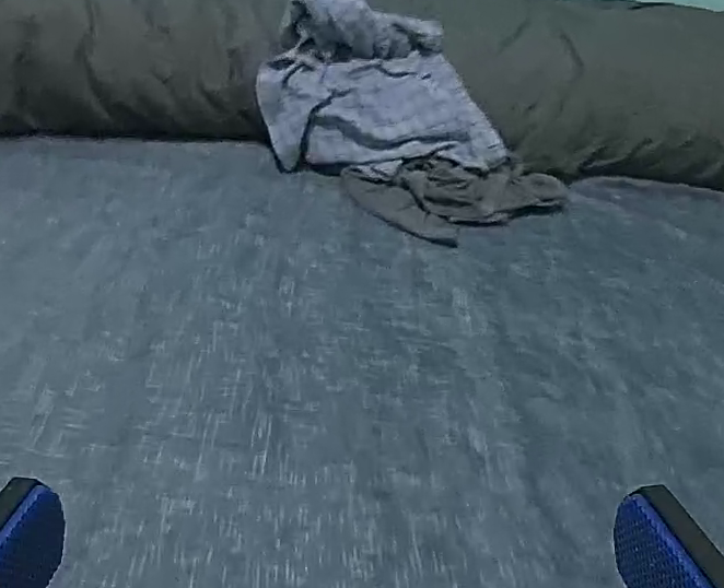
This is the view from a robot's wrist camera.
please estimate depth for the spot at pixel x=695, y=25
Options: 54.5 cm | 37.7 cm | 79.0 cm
79.0 cm

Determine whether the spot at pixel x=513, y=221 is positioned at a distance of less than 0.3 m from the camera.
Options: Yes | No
No

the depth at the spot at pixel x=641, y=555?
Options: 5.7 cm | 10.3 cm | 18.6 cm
10.3 cm

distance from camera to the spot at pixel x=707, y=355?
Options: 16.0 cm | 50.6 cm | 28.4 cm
50.6 cm

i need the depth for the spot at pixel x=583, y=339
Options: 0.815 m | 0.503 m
0.503 m

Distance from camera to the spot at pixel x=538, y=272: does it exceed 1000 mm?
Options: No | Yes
No

